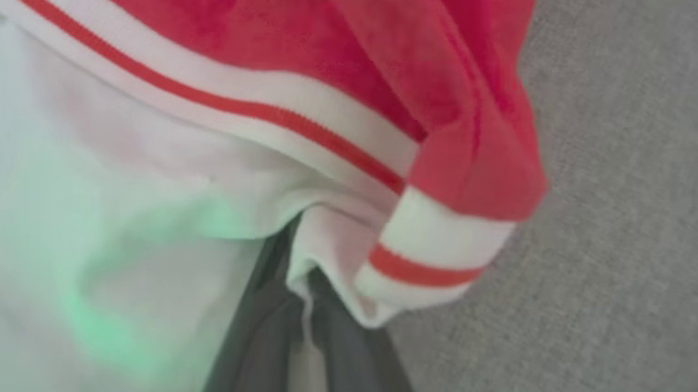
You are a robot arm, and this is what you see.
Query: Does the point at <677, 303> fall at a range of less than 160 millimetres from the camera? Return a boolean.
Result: true
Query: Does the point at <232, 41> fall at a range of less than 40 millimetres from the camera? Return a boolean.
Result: false
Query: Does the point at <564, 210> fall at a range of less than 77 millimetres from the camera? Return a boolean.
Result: false
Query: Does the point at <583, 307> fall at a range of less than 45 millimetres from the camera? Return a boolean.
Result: false
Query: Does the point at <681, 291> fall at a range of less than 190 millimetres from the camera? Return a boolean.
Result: true
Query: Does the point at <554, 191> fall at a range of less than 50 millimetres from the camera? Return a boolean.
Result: false
